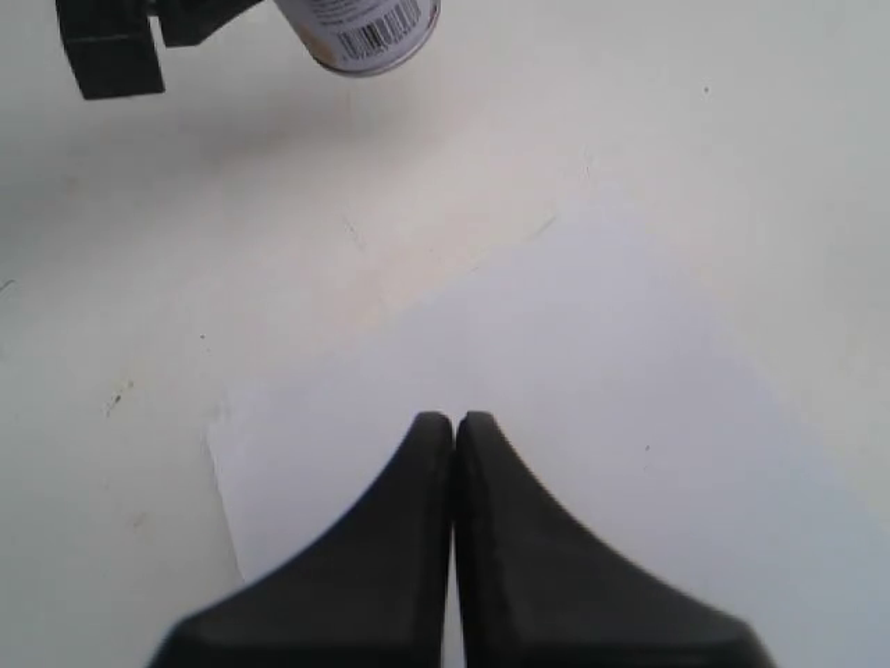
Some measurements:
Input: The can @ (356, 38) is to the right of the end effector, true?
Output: no
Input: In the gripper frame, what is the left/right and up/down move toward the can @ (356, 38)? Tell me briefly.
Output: It's 3.3 centimeters left and 7.7 centimeters up.
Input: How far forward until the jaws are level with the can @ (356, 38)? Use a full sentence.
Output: The approach-axis offset between the TCP and the can @ (356, 38) is 18.8 centimeters.
